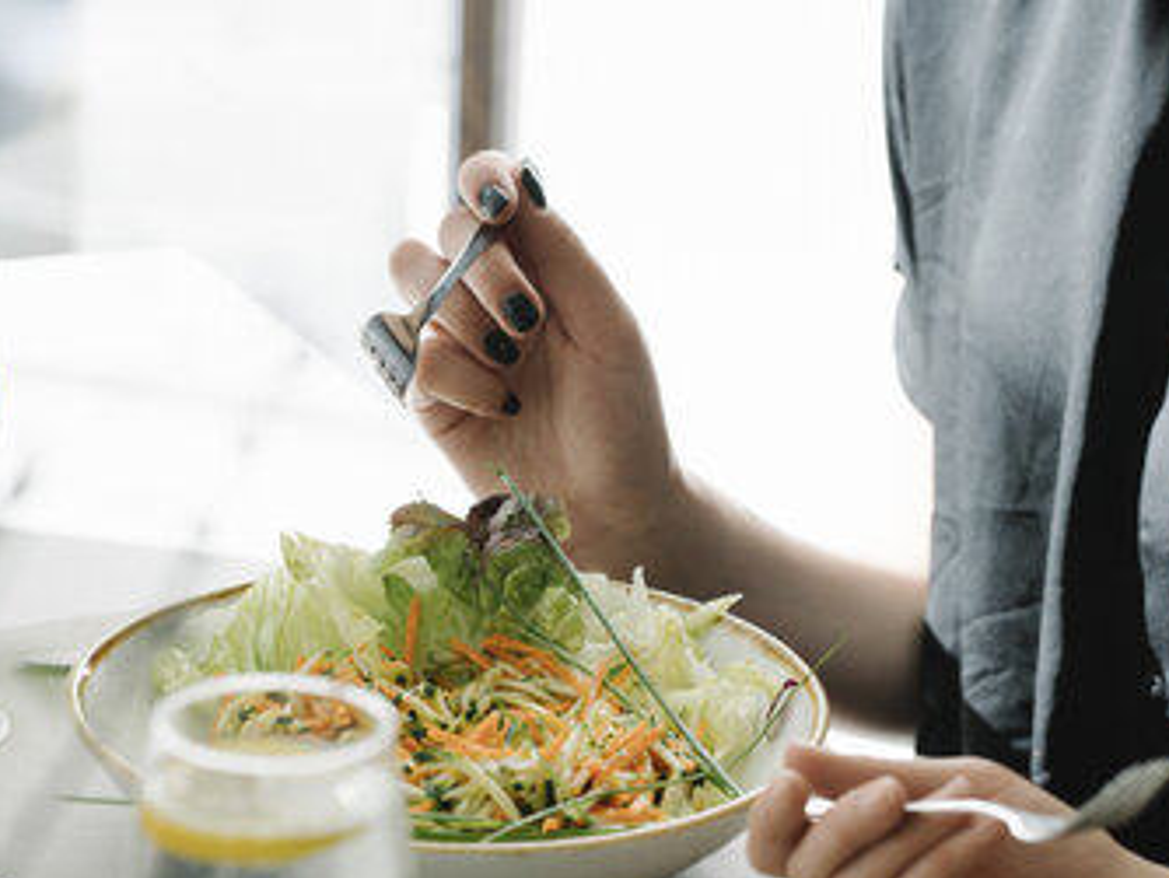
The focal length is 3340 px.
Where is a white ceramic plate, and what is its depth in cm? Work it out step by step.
Position in the image: (470, 865)
Endpoints: (71, 697), (743, 823)
Span in the image = sqrt((743 - 71)^2 + (823 - 697)^2) = 684 px
Actual span: about 22.6 cm
Depth = focal length * actual span / span in the image = 3340 * 22.6 / 684 = 110.4 cm
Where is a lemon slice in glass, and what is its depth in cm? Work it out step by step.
Position in the image: (236, 841)
Endpoints: (145, 834), (351, 837)
Span in the image = sqrt((351 - 145)^2 + (837 - 834)^2) = 206 px
Actual span: about 5.1 cm
Depth = focal length * actual span / span in the image = 3340 * 5.1 / 206 = 82.7 cm
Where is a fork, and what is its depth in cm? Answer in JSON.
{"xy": [1083, 816], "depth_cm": 97.3}
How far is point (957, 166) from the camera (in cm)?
163.7
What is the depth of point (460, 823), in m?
1.103
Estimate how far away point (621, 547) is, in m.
1.526
